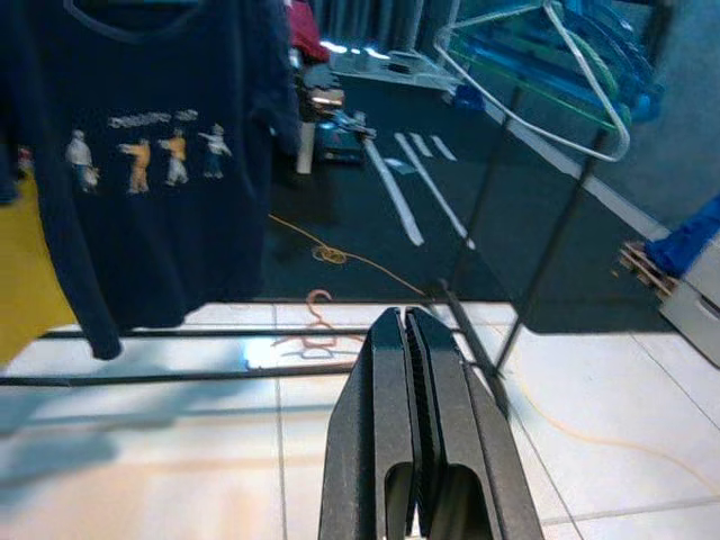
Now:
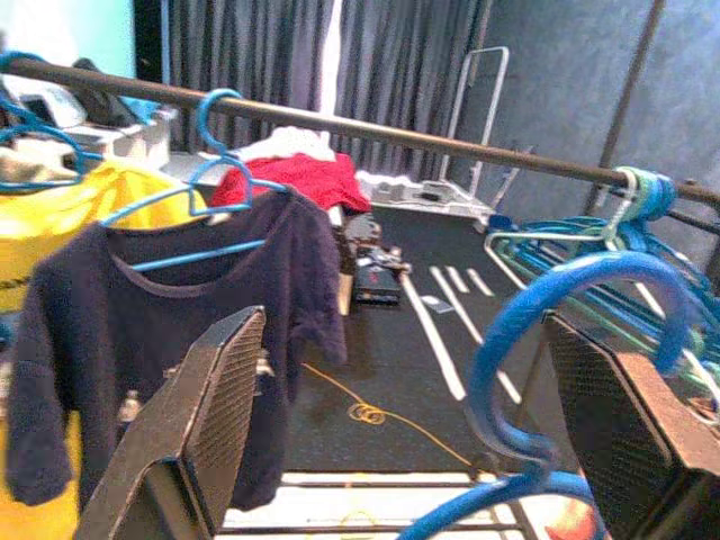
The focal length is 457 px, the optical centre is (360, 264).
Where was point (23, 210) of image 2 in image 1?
out of view
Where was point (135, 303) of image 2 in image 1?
[72, 40]
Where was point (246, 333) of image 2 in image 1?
on the gripper
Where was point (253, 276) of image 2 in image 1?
[194, 31]
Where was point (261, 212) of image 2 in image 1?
out of view
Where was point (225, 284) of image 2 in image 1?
[166, 35]
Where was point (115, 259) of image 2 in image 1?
out of view
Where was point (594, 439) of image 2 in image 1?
on the gripper
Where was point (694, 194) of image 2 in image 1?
out of view
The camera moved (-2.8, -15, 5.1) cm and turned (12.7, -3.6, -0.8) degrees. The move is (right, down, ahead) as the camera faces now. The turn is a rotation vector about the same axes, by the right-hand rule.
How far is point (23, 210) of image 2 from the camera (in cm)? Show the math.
Match in image 1: out of view, so can't triangulate
Depth ≈ 43.6 cm
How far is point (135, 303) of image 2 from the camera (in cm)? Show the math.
Match in image 1: (72, 40)
Lens distortion: small
With the camera's turn undone = (72, 40) rotated by (-12.7, 3.6, 0.8) degrees = (133, 157)
Shift in y = 157 - 303 = -146 px
Pixels from centre = 157 - 264 = -107 px
Depth = (focal length * move down - pixels from centre * move ahead) / shift = (457 * (-15) - (-107) * 5.1) / (-146) = (-6855 - (-545.7)) / (-146) = -6309.3 / (-146) = 43.2 cm
